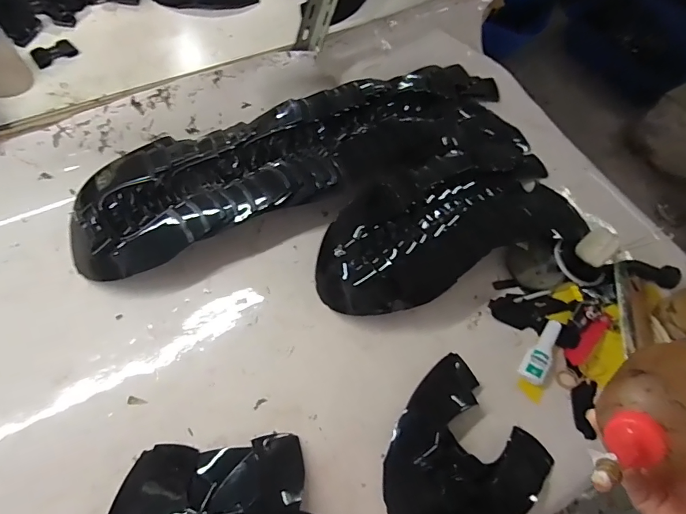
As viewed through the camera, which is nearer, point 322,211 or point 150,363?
point 150,363

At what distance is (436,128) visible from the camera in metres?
0.695

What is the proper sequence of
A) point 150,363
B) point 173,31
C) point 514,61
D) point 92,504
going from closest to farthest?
1. point 92,504
2. point 150,363
3. point 173,31
4. point 514,61

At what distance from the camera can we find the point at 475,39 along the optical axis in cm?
88.0

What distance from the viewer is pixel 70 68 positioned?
0.622 m

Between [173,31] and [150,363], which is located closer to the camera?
[150,363]

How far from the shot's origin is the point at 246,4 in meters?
0.744

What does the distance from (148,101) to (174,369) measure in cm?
40.4

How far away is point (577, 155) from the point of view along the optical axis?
30.60 inches

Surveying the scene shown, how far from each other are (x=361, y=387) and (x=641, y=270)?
1.461 ft

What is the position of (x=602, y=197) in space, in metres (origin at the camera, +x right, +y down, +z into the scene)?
(0.441, -0.102, 0.770)

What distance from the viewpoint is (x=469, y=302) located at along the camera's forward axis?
63.2cm

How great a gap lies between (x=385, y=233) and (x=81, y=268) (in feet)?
1.405

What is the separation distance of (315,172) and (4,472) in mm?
522

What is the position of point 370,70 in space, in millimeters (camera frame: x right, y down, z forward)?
(47, -340, 782)

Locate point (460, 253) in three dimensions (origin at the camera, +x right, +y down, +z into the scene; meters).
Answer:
(0.156, -0.004, 0.585)

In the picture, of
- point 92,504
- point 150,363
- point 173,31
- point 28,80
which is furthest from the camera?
point 173,31

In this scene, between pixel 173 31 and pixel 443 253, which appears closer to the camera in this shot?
pixel 443 253

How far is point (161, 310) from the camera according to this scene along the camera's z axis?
1.874ft

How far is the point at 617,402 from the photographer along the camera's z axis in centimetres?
28.6

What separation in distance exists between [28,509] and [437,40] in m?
0.936

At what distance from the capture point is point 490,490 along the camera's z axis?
501 mm

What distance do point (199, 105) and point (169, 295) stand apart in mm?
311
